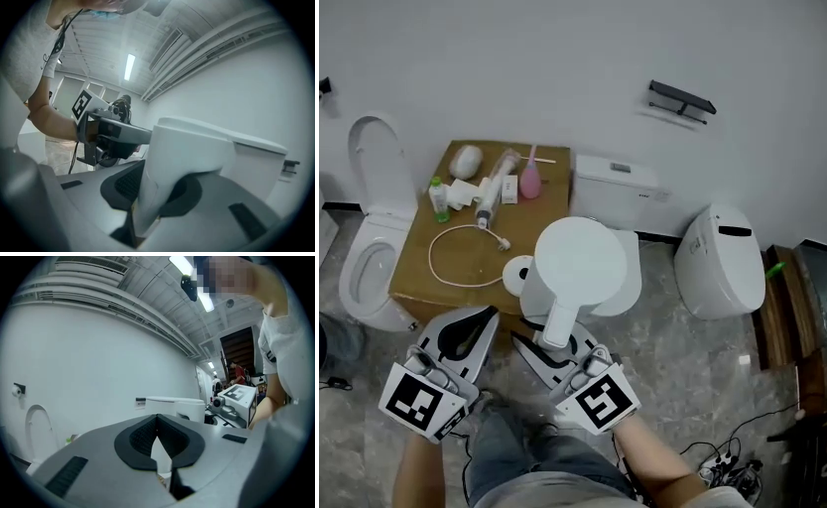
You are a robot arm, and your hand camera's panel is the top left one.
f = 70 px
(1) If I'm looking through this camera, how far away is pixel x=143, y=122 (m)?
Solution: 3.52 meters
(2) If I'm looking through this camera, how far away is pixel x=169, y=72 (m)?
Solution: 1.56 meters
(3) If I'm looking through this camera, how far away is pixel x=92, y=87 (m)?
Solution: 2.45 meters
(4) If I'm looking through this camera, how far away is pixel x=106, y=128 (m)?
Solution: 0.12 meters
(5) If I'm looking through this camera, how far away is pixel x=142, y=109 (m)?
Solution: 3.51 meters
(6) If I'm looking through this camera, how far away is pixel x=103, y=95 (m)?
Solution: 2.75 meters
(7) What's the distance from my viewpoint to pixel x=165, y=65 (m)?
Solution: 1.43 meters
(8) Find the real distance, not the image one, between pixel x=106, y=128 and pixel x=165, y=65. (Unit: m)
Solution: 1.91 meters
